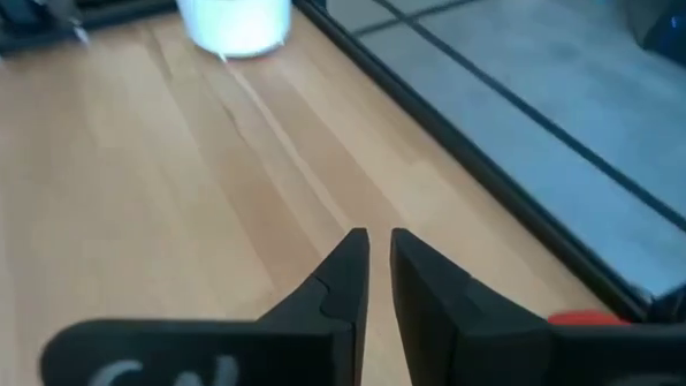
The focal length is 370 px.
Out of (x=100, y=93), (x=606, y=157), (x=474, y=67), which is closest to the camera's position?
(x=100, y=93)

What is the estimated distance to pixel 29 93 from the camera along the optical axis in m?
0.46

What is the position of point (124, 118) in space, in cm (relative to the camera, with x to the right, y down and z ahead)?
(-26.2, -9.0, 45.0)

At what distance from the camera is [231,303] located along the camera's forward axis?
321 mm

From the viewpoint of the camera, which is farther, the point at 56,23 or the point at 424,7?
the point at 424,7

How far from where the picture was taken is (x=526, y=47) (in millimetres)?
2281

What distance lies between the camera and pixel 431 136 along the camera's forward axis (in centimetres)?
46.8

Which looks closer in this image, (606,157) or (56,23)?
(56,23)

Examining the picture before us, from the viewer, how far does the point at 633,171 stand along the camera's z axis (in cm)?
167.4

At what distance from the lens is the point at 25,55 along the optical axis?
0.51 m

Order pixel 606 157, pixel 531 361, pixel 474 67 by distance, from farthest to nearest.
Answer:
pixel 474 67 > pixel 606 157 > pixel 531 361

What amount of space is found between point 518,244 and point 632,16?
10.207 ft

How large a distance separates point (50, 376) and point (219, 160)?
15.76 inches

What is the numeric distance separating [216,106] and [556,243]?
16.31 inches

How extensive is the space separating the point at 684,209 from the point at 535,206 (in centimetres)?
168.5

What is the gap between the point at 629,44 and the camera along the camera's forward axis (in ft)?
7.88

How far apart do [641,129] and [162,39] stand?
86.41 inches

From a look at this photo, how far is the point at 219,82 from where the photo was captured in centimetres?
50.4

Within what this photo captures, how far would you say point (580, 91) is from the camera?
2.03 m

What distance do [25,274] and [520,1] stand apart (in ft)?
10.30

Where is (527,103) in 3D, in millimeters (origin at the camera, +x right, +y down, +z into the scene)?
(946, -460, 1928)

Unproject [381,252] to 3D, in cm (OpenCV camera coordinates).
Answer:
(3.7, 5.7, 36.2)

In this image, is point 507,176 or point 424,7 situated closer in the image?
point 507,176
